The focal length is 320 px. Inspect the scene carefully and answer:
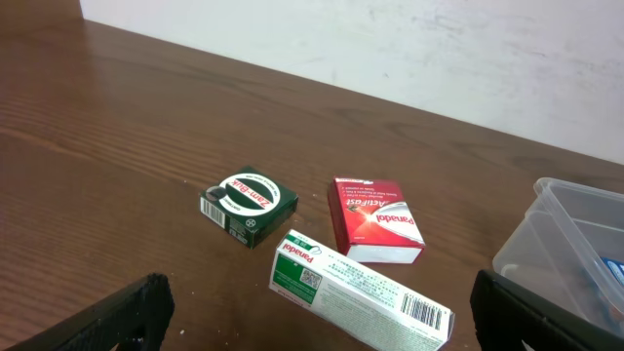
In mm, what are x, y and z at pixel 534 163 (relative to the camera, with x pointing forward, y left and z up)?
(507, -355, 21)

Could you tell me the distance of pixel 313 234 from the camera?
11.85 inches

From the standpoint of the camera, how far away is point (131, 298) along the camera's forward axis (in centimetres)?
7.6

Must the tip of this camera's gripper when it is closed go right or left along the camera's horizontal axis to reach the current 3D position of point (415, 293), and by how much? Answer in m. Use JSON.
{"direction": "right", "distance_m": 0.068}

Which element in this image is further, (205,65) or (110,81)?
(205,65)

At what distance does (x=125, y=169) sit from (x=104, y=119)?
104 mm

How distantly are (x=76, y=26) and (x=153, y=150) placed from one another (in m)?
0.426

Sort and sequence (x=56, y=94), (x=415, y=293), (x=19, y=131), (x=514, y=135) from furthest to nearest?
(x=514, y=135) → (x=56, y=94) → (x=19, y=131) → (x=415, y=293)

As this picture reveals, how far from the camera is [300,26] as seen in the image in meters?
0.539

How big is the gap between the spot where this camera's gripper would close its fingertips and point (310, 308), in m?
0.155

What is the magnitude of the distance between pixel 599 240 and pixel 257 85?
19.05 inches

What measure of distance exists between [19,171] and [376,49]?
50.0 cm

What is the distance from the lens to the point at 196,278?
243mm

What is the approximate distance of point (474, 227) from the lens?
13.97 inches

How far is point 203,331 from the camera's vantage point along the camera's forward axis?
215mm

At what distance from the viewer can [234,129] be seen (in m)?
0.415

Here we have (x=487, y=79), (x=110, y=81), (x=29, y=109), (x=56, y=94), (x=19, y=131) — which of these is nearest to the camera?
(x=19, y=131)

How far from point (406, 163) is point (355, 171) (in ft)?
0.274

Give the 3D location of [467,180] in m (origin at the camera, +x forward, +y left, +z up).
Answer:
(0.429, -0.207, -0.006)

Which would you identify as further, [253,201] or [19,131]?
[19,131]

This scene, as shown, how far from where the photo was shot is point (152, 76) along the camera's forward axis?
1.600 ft

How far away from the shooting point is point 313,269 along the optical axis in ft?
0.691

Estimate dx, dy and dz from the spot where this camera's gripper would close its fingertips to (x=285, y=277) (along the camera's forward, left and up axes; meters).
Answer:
(0.134, 0.021, -0.039)

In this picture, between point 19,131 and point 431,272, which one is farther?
point 19,131

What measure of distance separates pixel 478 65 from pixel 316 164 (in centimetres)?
34.3

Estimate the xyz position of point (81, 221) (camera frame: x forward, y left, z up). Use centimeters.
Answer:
(26.3, 19.6, -3.8)

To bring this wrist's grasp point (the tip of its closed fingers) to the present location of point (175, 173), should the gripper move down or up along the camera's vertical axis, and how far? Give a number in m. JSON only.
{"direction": "up", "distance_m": 0.037}
